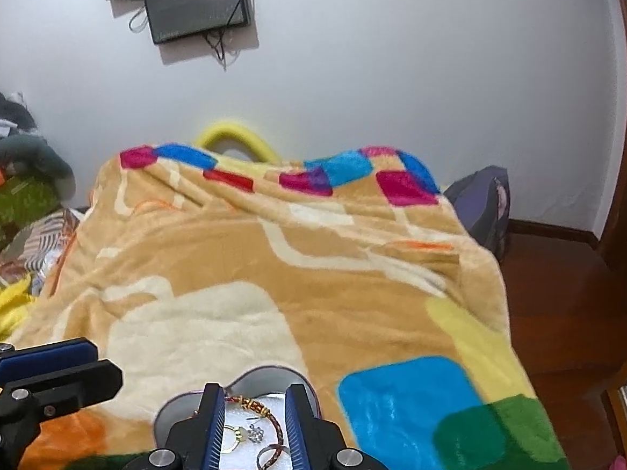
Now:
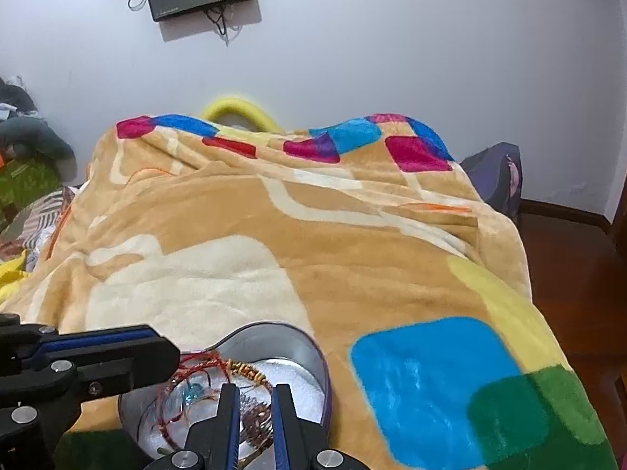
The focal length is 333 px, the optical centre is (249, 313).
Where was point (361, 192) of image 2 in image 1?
[352, 228]
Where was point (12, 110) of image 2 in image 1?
[12, 127]
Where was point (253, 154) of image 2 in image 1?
[251, 188]
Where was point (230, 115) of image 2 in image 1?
[227, 140]
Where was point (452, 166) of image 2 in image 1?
[438, 200]
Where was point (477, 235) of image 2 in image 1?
[458, 270]
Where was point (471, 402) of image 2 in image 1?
[438, 428]
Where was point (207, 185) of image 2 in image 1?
[212, 229]
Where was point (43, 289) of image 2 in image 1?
[63, 323]
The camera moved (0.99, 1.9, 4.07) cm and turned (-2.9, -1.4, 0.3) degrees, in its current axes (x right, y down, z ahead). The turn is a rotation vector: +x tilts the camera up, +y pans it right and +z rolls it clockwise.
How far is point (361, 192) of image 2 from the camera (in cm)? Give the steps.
Match in image 1: (352, 228)
Lens distortion: too large to triangulate
Depth by eye ≈ 46.8 cm
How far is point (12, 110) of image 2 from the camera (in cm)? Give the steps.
Match in image 1: (12, 127)
Lens distortion: too large to triangulate
Depth by eye ≈ 111.1 cm
